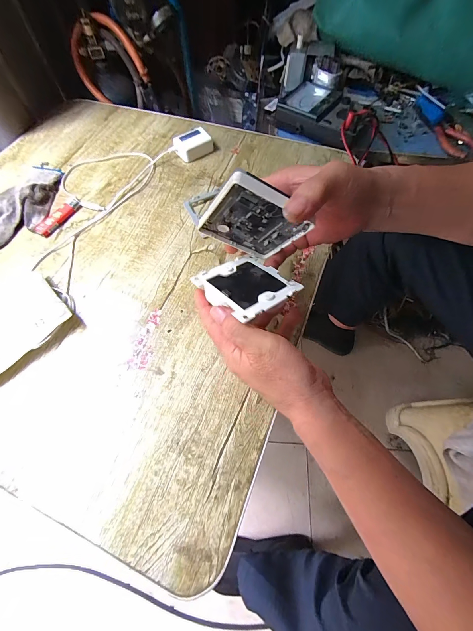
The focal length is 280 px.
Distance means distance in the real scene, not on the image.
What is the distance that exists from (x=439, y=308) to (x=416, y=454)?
40.5 cm

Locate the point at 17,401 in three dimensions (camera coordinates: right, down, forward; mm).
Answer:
(-267, 104, 336)

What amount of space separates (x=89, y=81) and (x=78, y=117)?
0.091 meters

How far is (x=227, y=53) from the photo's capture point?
860 millimetres

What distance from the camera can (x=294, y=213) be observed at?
223 mm

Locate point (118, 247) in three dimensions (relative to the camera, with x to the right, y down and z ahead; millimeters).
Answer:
(-185, -106, 432)

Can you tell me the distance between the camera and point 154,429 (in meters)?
0.310

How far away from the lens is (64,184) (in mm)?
503

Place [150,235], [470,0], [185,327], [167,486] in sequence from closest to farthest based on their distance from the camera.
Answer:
[167,486], [185,327], [150,235], [470,0]

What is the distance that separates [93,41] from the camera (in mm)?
577

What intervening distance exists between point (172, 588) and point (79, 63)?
91.9cm

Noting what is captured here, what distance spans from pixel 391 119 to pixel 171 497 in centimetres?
78.5

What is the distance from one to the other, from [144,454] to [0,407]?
19.2 cm

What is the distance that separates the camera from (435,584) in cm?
17.3

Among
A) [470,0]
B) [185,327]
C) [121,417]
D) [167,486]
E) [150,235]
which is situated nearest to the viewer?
[167,486]

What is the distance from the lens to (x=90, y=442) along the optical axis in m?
0.309

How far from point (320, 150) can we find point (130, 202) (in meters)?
0.363

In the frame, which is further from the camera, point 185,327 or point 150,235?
point 150,235

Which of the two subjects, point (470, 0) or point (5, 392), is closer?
point (5, 392)

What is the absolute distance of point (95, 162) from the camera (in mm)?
528

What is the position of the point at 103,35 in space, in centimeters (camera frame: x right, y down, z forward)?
(-27.9, -58.5, 57.5)

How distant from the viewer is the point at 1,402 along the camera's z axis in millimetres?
334

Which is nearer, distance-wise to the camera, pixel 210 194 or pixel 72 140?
pixel 210 194
